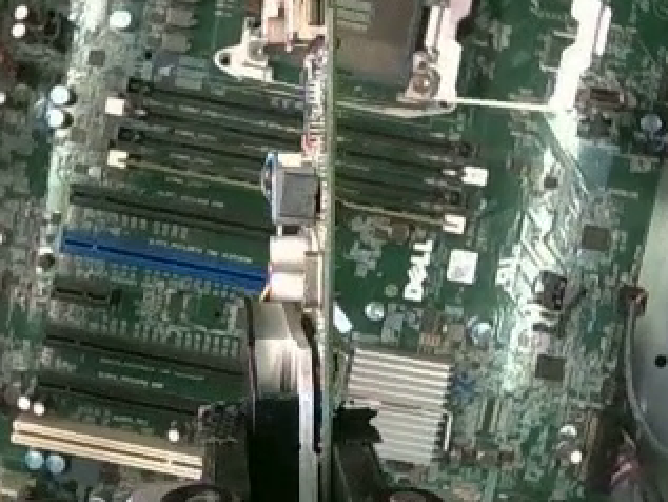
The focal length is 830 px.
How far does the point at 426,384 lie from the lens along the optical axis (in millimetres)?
363

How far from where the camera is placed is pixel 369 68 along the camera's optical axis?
35.0 centimetres

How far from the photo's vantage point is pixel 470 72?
35.6 cm

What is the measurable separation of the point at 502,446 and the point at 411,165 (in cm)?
12.8

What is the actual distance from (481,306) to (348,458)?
24.1 cm

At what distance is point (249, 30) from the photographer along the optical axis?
1.121 ft

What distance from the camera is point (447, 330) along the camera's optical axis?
0.365 metres

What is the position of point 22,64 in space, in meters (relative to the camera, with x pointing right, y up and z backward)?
(-0.131, 0.079, -0.334)

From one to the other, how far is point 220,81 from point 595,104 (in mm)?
157

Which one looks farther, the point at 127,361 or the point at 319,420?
the point at 127,361

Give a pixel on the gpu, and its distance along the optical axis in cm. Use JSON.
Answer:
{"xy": [291, 376], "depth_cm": 15.0}

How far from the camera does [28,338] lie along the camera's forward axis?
0.350m

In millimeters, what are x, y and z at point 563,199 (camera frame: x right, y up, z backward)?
(97, 23, -366)

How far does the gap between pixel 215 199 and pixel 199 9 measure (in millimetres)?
81

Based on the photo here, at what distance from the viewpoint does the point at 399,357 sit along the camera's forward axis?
0.360 metres

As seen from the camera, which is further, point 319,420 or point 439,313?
point 439,313

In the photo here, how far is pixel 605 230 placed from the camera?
367 millimetres

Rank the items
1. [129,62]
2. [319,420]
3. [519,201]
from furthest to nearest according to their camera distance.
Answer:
1. [519,201]
2. [129,62]
3. [319,420]
